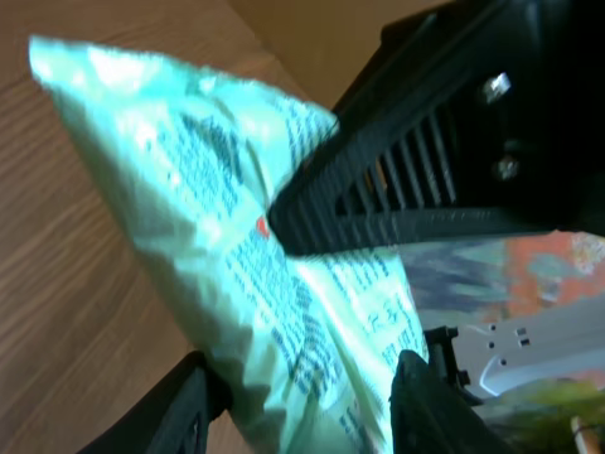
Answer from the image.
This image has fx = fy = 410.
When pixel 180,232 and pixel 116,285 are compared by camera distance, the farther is pixel 116,285.
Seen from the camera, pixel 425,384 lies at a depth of 76 millimetres.
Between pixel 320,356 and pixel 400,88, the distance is 65 millimetres.
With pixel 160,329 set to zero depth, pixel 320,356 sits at -283 millimetres.
